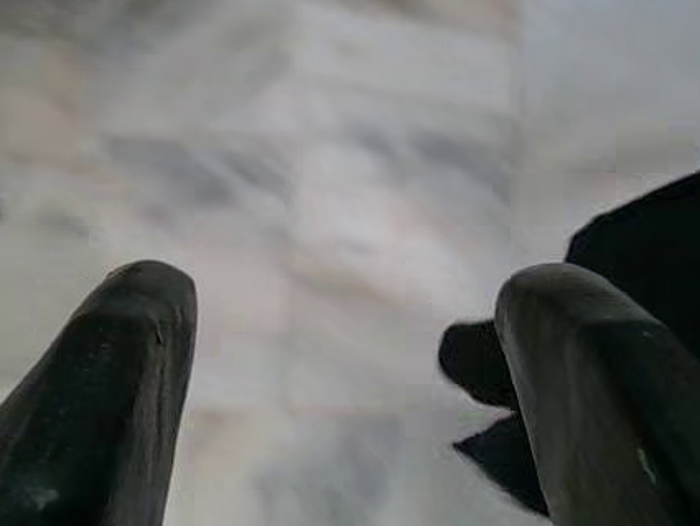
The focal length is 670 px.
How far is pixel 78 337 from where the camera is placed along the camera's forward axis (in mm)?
67

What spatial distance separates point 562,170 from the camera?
0.857 m

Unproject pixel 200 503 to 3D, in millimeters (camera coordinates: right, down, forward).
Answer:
(-168, 269, 742)

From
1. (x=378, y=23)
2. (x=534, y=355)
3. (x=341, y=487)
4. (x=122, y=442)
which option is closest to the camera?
(x=122, y=442)

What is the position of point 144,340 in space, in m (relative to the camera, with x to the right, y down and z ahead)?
(-0.021, 0.008, 0.068)

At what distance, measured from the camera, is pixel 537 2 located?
90.7 centimetres

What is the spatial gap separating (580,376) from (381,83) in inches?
33.03

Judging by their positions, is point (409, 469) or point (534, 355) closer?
point (534, 355)

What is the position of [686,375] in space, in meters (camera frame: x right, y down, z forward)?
(0.033, 0.011, 0.068)

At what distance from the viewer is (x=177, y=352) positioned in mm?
83

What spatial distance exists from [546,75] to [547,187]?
0.503 feet

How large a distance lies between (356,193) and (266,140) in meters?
0.136

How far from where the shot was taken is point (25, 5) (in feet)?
2.948

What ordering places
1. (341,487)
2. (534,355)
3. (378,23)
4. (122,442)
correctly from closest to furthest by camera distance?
(122,442), (534,355), (341,487), (378,23)

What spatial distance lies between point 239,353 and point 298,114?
1.037ft

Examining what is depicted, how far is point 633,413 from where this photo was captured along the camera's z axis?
0.066 meters

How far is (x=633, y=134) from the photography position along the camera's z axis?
2.848 feet

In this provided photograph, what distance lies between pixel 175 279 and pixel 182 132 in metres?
0.808

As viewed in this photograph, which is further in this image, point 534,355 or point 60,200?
point 60,200

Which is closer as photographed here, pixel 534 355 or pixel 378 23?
pixel 534 355

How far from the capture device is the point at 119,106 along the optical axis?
861mm

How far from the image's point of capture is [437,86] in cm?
87.8

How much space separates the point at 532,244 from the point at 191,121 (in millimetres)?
459
